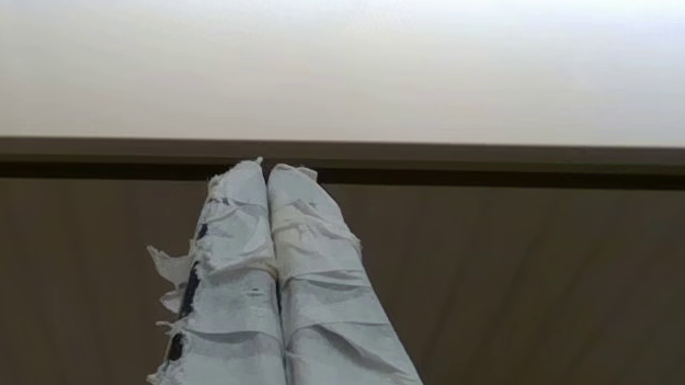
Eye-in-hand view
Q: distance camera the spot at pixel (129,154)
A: 44.9 centimeters.
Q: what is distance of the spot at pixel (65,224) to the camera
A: 48.7 centimeters.
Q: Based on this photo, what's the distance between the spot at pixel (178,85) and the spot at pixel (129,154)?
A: 6.5 centimeters.
